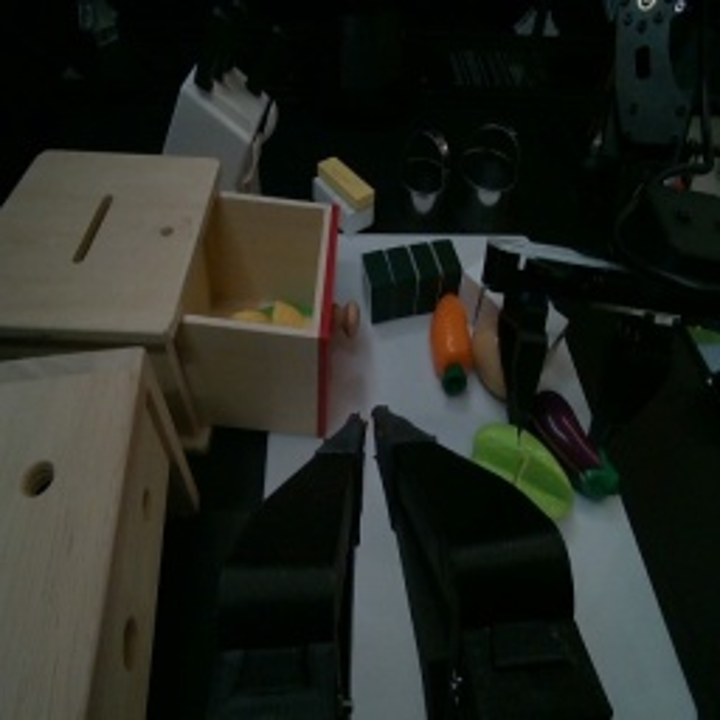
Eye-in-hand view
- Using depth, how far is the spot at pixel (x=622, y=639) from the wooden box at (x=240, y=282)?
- 0.358 m
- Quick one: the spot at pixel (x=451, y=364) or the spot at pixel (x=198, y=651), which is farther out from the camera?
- the spot at pixel (x=451, y=364)
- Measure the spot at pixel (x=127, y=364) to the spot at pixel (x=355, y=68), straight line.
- 0.520 m
